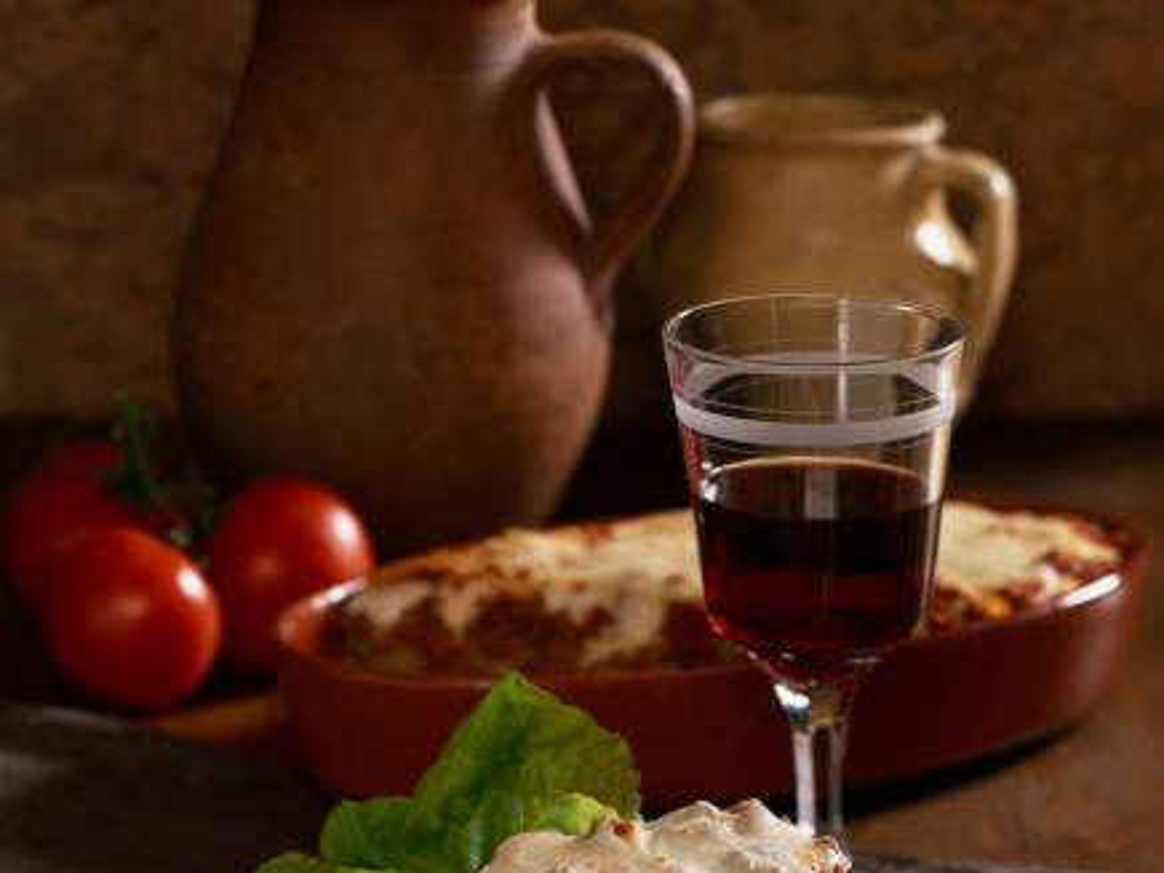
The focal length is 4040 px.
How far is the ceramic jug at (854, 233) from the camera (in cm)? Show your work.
Opposite edges: (685, 181), (1014, 281)
Real size ~ 13.2 cm
Size in the image = sqrt((1014 - 685)**2 + (281 - 181)**2) = 344 px
Depth = focal length * real size / size in the image = 4040 * 13.2 / 344 = 155.0 cm
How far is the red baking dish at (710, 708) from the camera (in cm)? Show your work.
Opposite edges: (276, 669), (1127, 653)
Real size ~ 26.4 cm
Size in the image = sqrt((1127 - 276)**2 + (669 - 653)**2) = 851 px
Depth = focal length * real size / size in the image = 4040 * 26.4 / 851 = 125.3 cm
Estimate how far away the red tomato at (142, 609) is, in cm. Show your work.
Opposite edges: (133, 528), (133, 713)
Real size ~ 6.3 cm
Size in the image = 713 - 528 = 185 px
Depth = focal length * real size / size in the image = 4040 * 6.3 / 185 = 137.6 cm
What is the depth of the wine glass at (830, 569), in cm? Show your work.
Opposite edges: (816, 296), (816, 836)
Real size ~ 14.8 cm
Size in the image = 836 - 296 = 540 px
Depth = focal length * real size / size in the image = 4040 * 14.8 / 540 = 110.7 cm
